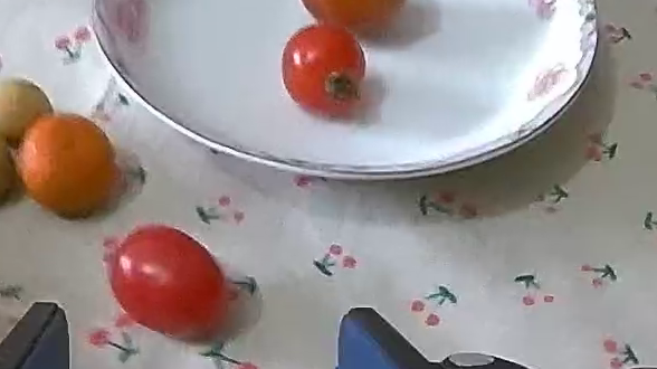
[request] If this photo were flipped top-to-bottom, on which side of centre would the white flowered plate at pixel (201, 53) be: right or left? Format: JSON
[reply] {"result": "left"}
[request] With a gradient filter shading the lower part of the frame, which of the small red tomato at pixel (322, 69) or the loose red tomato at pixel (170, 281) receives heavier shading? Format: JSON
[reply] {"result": "the loose red tomato"}
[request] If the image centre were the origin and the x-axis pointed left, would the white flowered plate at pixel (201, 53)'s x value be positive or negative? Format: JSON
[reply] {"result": "positive"}
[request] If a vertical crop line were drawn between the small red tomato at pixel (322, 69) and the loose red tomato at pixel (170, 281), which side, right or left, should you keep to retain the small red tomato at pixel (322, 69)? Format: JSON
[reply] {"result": "right"}
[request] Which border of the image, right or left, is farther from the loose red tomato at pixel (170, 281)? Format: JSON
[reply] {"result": "right"}
